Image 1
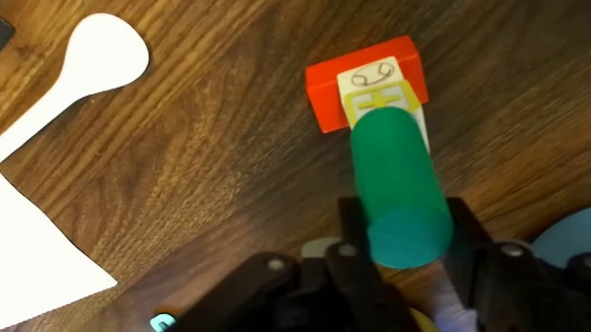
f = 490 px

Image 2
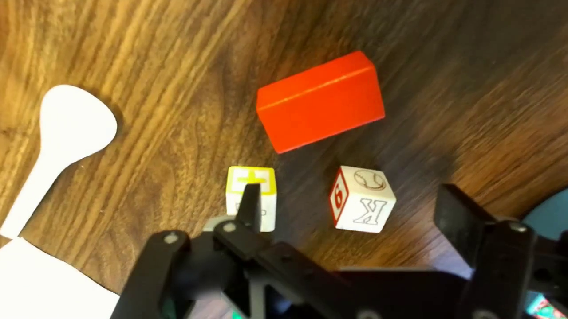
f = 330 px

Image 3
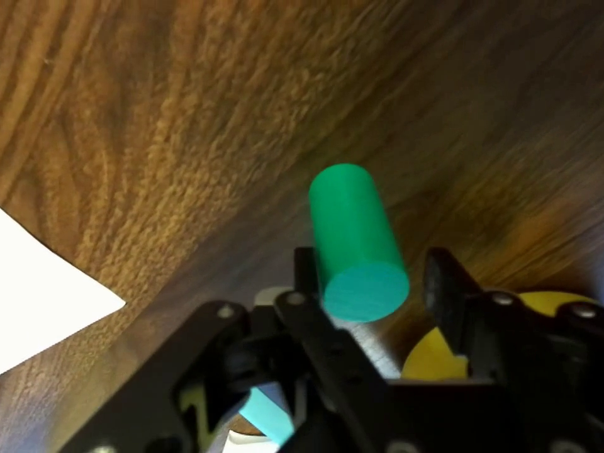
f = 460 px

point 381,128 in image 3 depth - 7 inches
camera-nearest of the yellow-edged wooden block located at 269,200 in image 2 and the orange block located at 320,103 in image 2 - The orange block
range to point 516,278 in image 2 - 3 inches
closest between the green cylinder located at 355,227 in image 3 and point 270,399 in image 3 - The green cylinder located at 355,227 in image 3
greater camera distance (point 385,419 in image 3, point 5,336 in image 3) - Point 5,336 in image 3
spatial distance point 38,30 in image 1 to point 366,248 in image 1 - 9 inches
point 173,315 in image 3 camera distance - 9 inches
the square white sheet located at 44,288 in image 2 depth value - 11 inches
